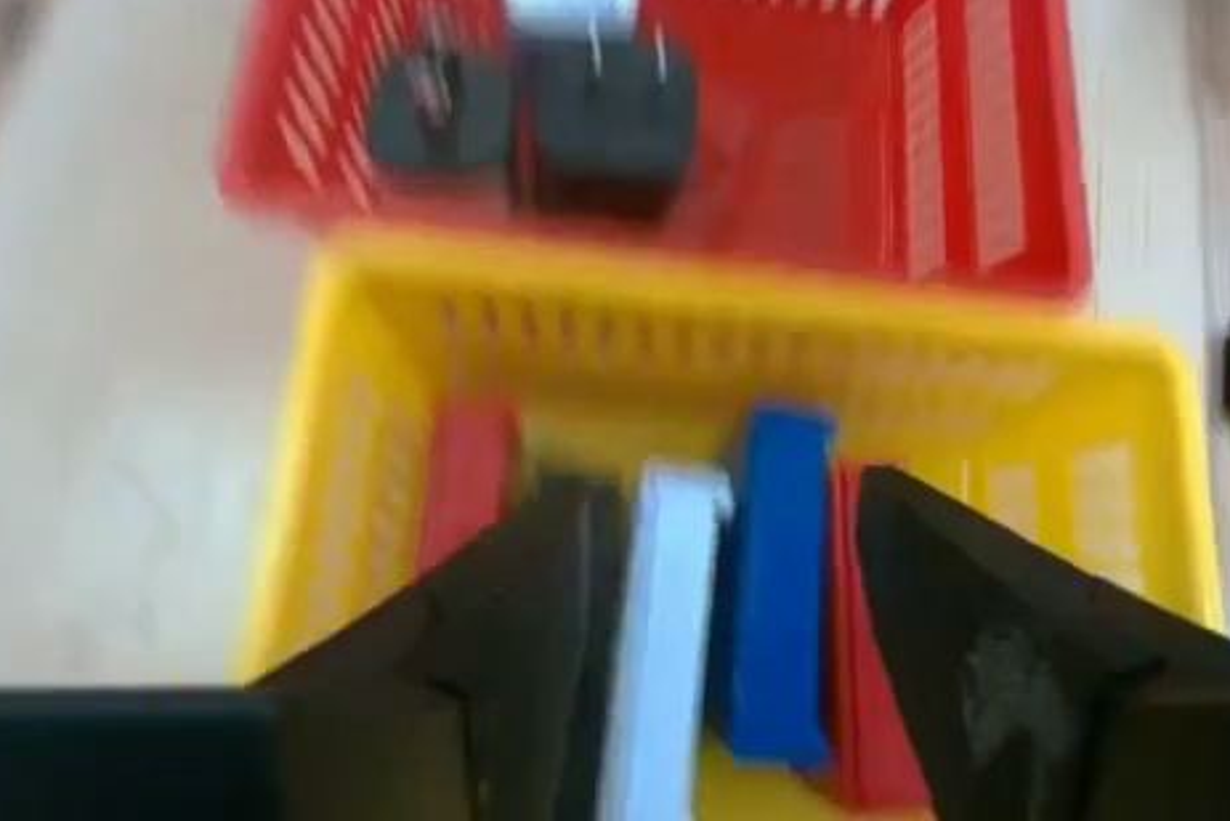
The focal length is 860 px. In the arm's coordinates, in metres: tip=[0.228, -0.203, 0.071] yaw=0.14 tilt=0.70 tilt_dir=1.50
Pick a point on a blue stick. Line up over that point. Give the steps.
Blue stick: pixel (779, 588)
Where the gripper would land: (637, 563)
Offset right in the image ≈ 0.019 m
Offset up in the image ≈ -0.008 m
Image right, in the arm's axes = (cos(yaw), sin(yaw)) = (cos(0.14), sin(0.14)) = (0.990, 0.140)
Image up, in the arm's axes = (-sin(yaw), cos(yaw)) = (-0.140, 0.990)
Move = offset right · image right + offset up · image up = 0.019 · (0.990, 0.140) + (-0.008) · (-0.140, 0.990) = (0.020, -0.005) m
Target = tip + move = (0.228, -0.203) + (0.020, -0.005) = (0.248, -0.208) m
Length of the move = √(0.020² + (-0.005)²) = 0.021 m
Already lined up (within 0.02 m)? 0.021 ≥ 0.02, so no
